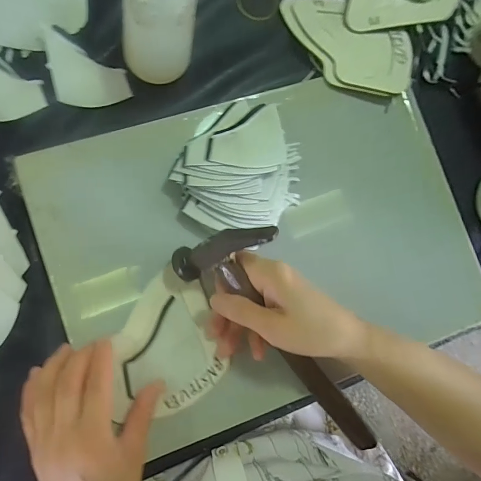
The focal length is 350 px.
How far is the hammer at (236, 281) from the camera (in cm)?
29.2
